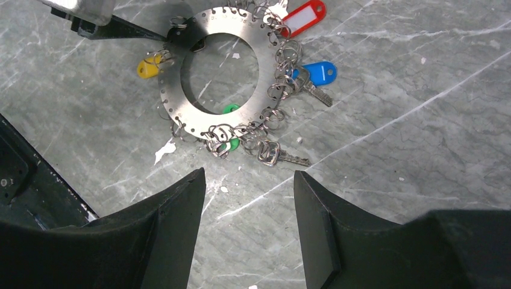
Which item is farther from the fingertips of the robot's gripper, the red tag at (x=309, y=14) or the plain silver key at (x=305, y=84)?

The red tag.

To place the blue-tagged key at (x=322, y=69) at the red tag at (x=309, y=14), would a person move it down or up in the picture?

Up.

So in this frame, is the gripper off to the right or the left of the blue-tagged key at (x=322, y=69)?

Left.

